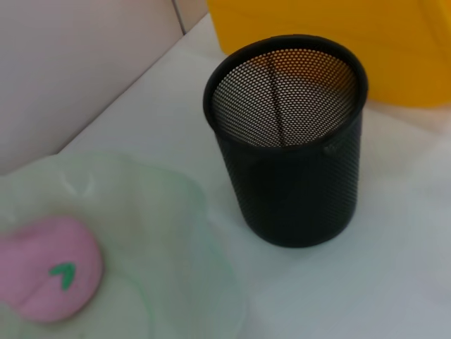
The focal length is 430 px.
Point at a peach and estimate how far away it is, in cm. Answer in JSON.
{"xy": [46, 267], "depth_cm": 25.8}
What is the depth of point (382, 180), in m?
0.295
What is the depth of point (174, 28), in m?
0.426
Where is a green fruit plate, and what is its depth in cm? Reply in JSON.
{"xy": [163, 232], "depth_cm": 30.3}
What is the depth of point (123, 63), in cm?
39.5
